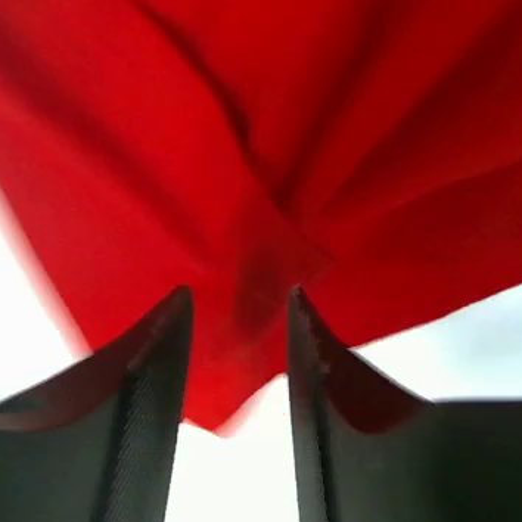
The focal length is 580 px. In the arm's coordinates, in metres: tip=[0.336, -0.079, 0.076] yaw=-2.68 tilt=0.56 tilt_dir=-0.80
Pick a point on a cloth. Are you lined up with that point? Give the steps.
Cloth: pixel (401, 95)
Going straight down, the gripper lands at: (272, 224)
Offset right in the picture ≈ 0.040 m
Offset up in the picture ≈ 0.044 m
Picture right, in the arm's axes = (cos(yaw), sin(yaw)) = (cos(-2.68), sin(-2.68)) = (-0.895, -0.445)
Picture up, in the arm's axes = (-sin(yaw), cos(yaw)) = (0.445, -0.895)
Move = offset right × picture right + offset up × picture up = 0.040 × (-0.895, -0.445) + 0.044 × (0.445, -0.895) = (-0.016, -0.057) m
Target = tip + move = (0.336, -0.079) + (-0.016, -0.057) = (0.320, -0.136) m
Length of the move = √((-0.016)² + (-0.057)²) = 0.059 m
Lined up (within 0.02 m)? 0.059 ≥ 0.02, so no
